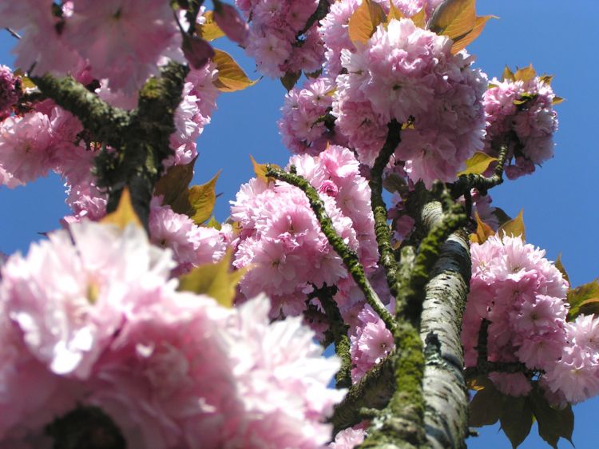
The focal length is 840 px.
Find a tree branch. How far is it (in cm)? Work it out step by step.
Location: (382, 207)
Opposite edges: (387, 125), (394, 296)
Size in pixels = sqrt((394 - 387)**2 + (296 - 125)**2) = 171 px
True size ~ 20.6 cm
Depth = focal length * true size / size in pixels = 840 * 20.6 / 171 = 101.2 cm
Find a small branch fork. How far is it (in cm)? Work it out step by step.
Location: (126, 133)
Opposite edges: (69, 77), (147, 228)
Size in pixels = sqrt((147 - 69)**2 + (228 - 77)**2) = 170 px
True size ~ 13.1 cm
Depth = focal length * true size / size in pixels = 840 * 13.1 / 170 = 64.7 cm
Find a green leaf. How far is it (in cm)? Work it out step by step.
Location: (214, 280)
Opposite edges: (179, 283), (243, 276)
Size in pixels = sqrt((243 - 179)**2 + (283 - 276)**2) = 64 px
True size ~ 4.2 cm
Depth = focal length * true size / size in pixels = 840 * 4.2 / 64 = 55.1 cm
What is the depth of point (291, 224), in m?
1.111
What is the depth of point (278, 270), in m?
1.104
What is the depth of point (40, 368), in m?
0.484
